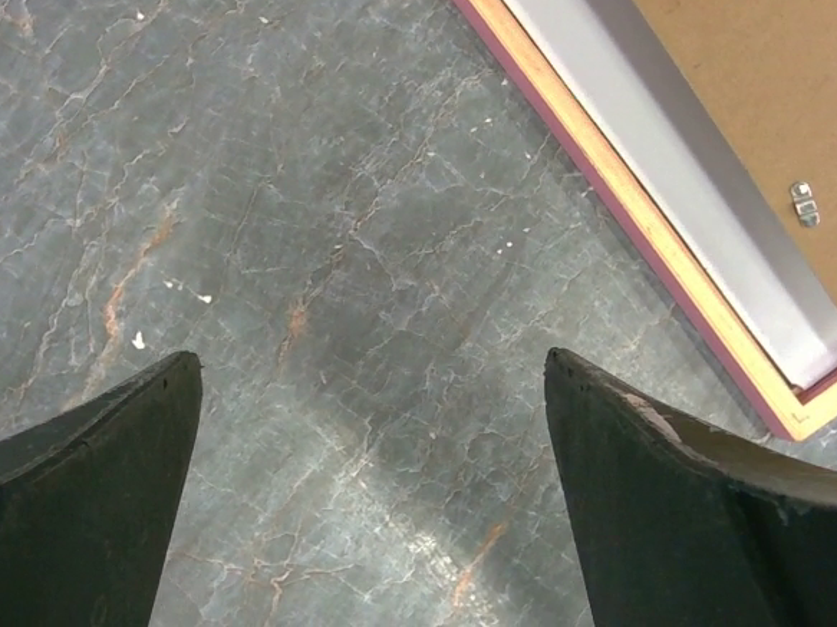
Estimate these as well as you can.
The forward distance from the fingertips along the gripper's pointing direction to the hardboard at [813, 30] is 18.0 cm.
The lateral move that lines the hand up with the hardboard at [813, 30] is 19.8 cm to the right.
Measured sideways from the fingers, the position of the small metal clip is 21.1 cm to the right.
